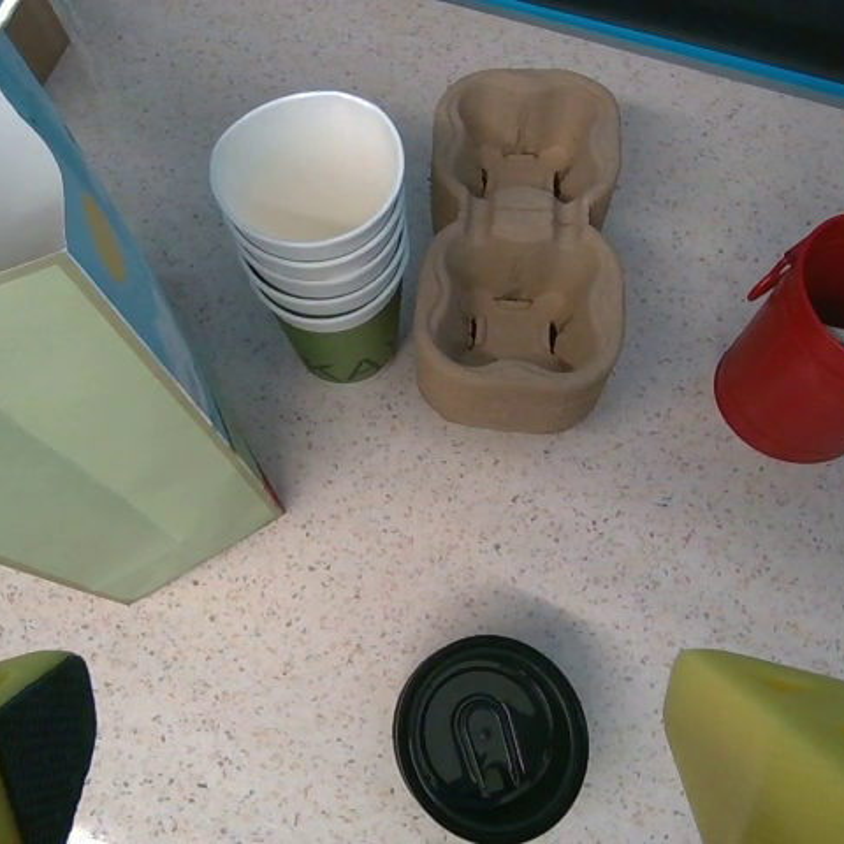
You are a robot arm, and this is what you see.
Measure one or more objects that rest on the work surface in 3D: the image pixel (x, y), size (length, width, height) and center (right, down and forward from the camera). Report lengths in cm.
1. stacked paper cup: [306, 187]; [8.5, 8.5, 17.0]; [-5.0, -8.1, 38.4] cm
2. brown cardboard cup carrier: [519, 326]; [12.3, 10.3, 10.2]; [5.2, -5.0, 40.7] cm

